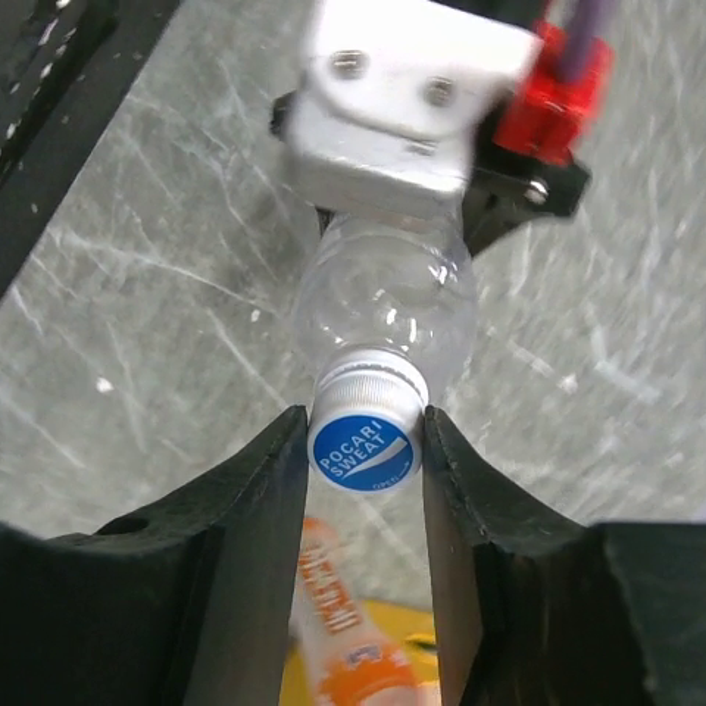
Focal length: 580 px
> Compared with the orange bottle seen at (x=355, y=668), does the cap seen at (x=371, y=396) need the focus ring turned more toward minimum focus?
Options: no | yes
yes
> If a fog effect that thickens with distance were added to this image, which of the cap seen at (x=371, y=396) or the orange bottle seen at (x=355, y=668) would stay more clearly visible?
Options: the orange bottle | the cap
the cap
